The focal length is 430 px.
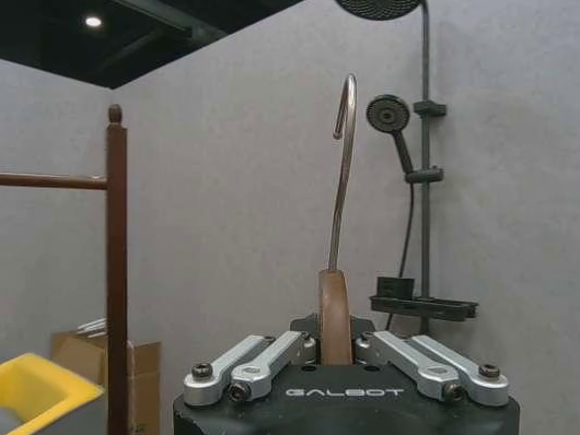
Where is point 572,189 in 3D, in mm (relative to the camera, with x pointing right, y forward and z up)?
(681, 997, 68)

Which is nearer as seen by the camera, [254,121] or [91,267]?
[254,121]

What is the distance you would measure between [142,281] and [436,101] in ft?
5.85

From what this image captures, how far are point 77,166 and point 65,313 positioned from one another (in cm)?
77.2

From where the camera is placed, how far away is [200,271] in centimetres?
198.9

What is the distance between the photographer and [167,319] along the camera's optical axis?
2156mm

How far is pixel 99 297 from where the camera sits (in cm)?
234.3

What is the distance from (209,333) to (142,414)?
59.8 centimetres

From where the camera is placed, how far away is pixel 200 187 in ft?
6.60

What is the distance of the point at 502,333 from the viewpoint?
1088 millimetres

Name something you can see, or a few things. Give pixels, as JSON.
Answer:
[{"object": "wooden hanger", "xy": [335, 313]}]

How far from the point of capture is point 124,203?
832 mm

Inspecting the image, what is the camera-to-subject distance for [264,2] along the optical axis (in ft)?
14.36

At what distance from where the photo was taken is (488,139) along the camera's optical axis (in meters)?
1.14

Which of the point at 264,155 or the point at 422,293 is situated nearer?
the point at 422,293

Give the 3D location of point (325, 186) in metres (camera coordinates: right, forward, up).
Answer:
(0.127, 1.508, 0.109)
